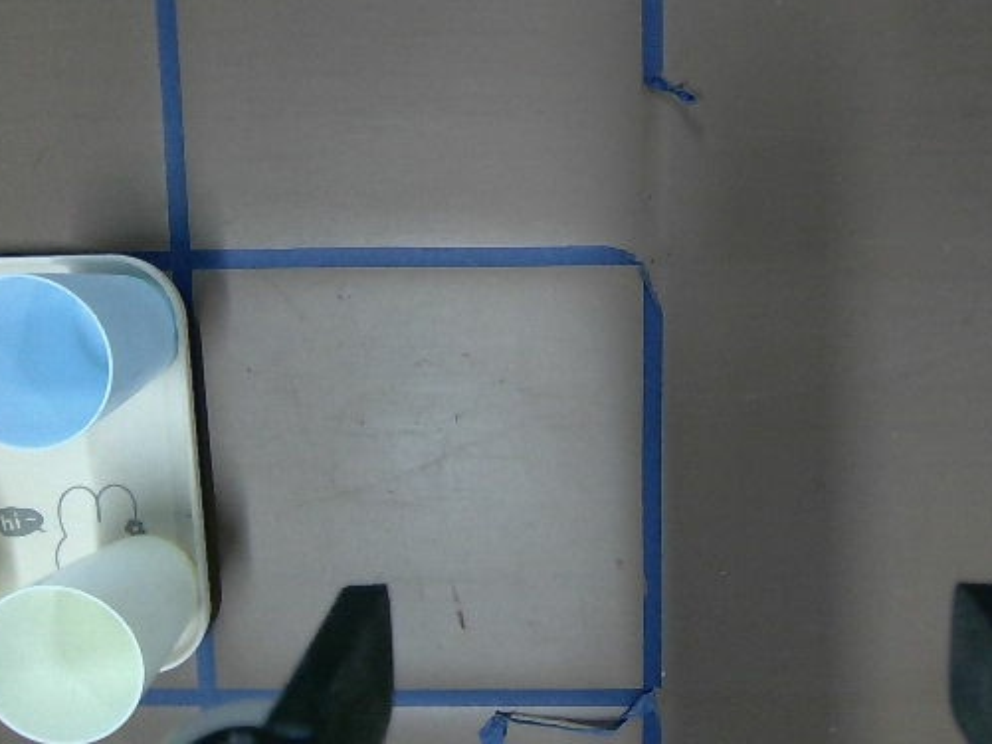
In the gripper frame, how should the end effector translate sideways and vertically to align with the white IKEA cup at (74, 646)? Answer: Shift 29.0cm left and 16.9cm down.
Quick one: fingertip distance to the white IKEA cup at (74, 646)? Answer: 44.4cm away.
